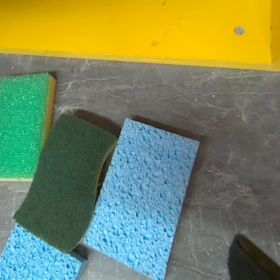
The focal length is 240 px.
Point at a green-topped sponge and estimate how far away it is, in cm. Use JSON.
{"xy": [17, 126], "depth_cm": 26.6}
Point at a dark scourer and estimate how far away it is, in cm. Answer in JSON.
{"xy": [65, 181], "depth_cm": 22.9}
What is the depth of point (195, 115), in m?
0.249
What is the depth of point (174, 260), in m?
0.212
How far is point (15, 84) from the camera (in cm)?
28.4
